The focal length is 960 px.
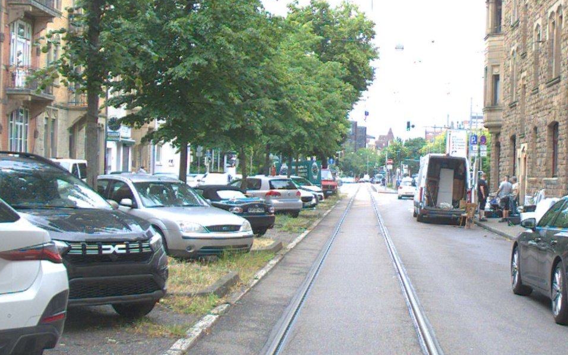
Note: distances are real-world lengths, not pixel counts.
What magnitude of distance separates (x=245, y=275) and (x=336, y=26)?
5116cm

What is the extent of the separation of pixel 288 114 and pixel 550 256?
20.6 metres

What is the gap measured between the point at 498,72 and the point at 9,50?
23800 millimetres

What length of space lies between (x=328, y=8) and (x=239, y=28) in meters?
43.4

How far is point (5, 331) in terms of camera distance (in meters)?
5.99

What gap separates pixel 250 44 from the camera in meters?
20.8

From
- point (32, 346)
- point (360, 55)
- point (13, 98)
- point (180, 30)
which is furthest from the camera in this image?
point (360, 55)

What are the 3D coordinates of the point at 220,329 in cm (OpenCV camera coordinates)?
(-63, 144, 967)

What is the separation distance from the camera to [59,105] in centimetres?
4769

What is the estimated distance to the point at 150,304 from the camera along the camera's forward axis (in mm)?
9951

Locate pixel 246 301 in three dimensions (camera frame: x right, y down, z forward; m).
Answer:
(-0.45, 1.45, 11.88)

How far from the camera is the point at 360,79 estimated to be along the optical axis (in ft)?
208

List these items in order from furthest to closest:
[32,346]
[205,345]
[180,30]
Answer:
[180,30]
[205,345]
[32,346]

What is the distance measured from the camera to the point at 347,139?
6438 centimetres

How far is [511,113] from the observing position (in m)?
45.7

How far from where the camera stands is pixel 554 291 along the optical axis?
10675mm

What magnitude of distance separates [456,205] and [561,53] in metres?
7.49

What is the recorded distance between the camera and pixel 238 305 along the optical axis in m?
11.4

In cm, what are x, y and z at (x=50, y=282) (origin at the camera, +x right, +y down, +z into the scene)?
(-149, 65, 634)

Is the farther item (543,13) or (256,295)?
(543,13)

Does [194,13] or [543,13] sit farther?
[543,13]

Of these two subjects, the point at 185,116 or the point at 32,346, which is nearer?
the point at 32,346

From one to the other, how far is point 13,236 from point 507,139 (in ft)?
140
